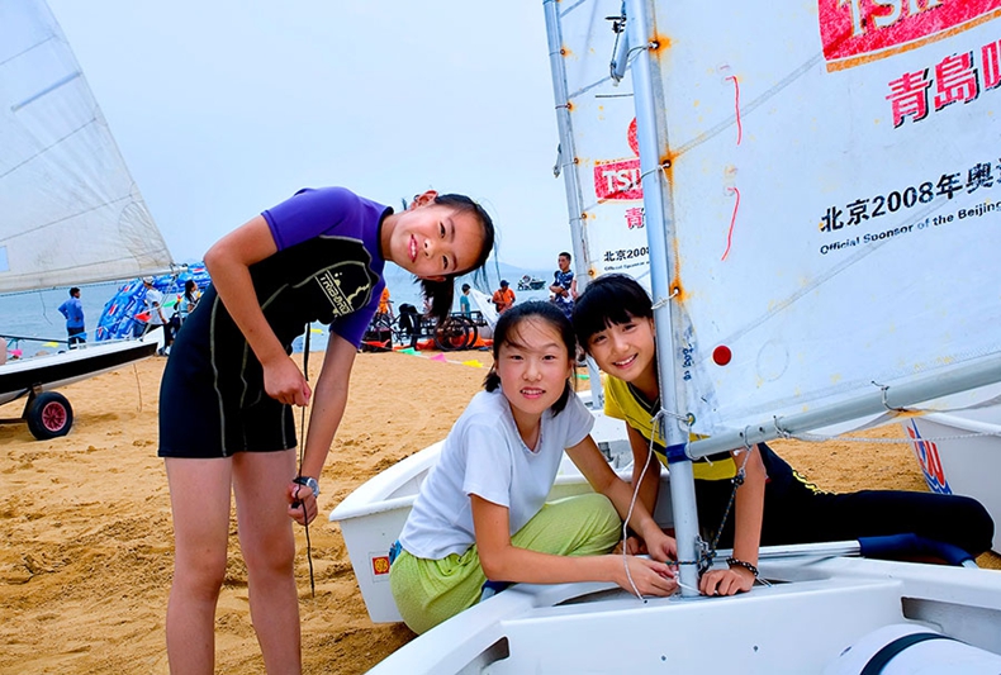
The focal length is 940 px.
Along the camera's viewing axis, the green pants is 2.1 metres out.
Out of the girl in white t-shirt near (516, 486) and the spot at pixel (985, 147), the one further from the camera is the girl in white t-shirt near (516, 486).
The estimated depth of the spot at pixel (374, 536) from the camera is 2.5 metres.
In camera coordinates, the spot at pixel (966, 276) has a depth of 1.5 metres.
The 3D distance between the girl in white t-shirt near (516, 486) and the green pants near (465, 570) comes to 0.2 metres.
